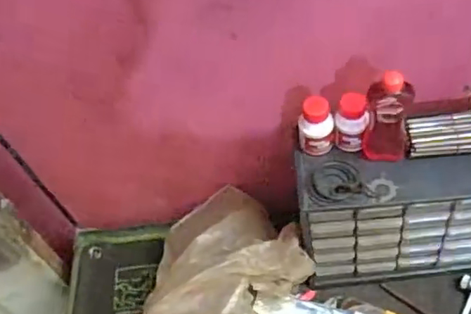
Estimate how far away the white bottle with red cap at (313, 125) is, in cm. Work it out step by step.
Endpoints: (315, 94), (315, 156)
Actual size ≈ 6.9 cm
Apparent size = 156 - 94 = 62 px
Focal length ≈ 550 px
Depth = focal length × actual size / apparent size = 550 × 6.9 / 62 = 61.2 cm
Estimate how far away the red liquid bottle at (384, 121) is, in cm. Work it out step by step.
Endpoints: (392, 70), (383, 161)
Actual size ≈ 9.9 cm
Apparent size = √((392 - 383)² + (161 - 70)²) = 91 px
Depth = focal length × actual size / apparent size = 550 × 9.9 / 91 = 59.8 cm
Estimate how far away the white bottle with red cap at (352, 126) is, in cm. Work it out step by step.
Endpoints: (351, 91), (351, 152)
Actual size ≈ 7.0 cm
Apparent size = 152 - 91 = 61 px
Depth = focal length × actual size / apparent size = 550 × 7.0 / 61 = 63.1 cm
